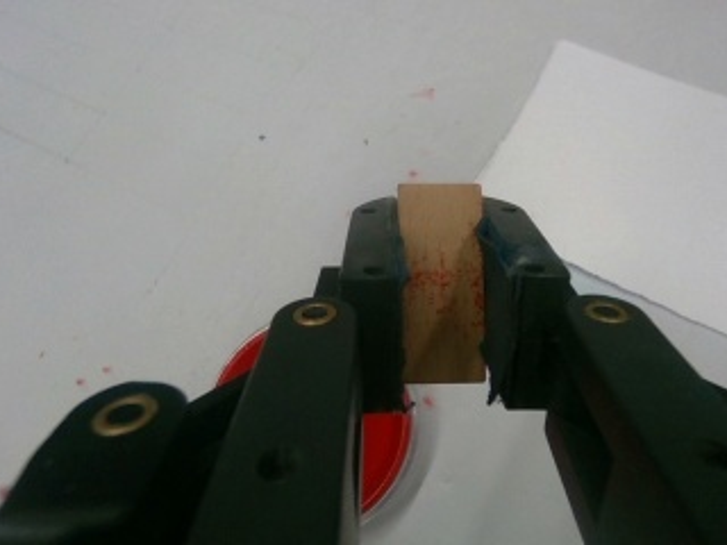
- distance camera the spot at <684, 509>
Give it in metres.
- around 0.044 m
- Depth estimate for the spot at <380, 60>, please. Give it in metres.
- around 0.243 m
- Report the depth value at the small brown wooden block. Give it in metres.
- around 0.101 m
